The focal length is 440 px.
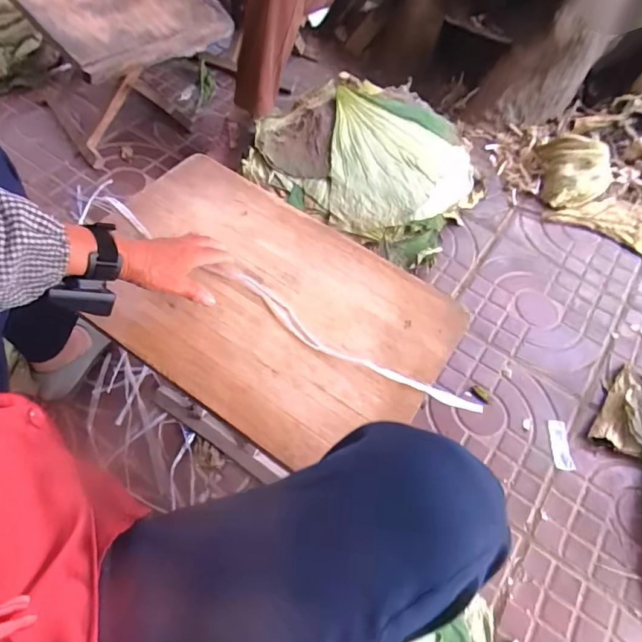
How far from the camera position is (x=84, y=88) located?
3.699 ft

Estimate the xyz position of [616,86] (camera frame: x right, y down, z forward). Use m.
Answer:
(0.797, -0.634, 1.381)

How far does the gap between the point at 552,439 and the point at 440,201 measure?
1.764 ft

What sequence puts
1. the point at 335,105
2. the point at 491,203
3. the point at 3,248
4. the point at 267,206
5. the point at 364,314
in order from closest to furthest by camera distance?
1. the point at 3,248
2. the point at 364,314
3. the point at 267,206
4. the point at 335,105
5. the point at 491,203

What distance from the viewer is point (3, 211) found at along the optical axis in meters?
0.347

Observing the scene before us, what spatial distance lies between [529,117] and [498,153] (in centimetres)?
13.5

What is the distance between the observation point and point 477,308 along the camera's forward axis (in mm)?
1016

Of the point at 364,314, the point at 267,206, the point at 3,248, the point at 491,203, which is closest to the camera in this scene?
the point at 3,248

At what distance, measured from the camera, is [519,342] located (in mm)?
974

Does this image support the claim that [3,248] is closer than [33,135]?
Yes

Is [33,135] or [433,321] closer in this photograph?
[433,321]

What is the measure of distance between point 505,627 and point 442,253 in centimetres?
72.3

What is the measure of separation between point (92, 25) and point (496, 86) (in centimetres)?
98.0

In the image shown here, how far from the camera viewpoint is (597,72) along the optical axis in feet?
4.527

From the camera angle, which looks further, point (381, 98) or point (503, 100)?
point (503, 100)

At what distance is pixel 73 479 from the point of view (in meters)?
0.273

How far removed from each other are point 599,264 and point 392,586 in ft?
3.594

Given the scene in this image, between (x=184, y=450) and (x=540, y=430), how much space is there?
646 millimetres

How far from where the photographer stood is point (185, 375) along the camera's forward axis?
49.8cm

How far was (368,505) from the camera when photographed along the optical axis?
277mm

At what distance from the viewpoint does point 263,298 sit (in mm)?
585

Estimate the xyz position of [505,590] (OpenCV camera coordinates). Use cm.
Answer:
(28.1, 41.7, 69.8)

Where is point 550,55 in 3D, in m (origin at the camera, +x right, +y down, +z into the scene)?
(0.538, -0.629, 1.193)
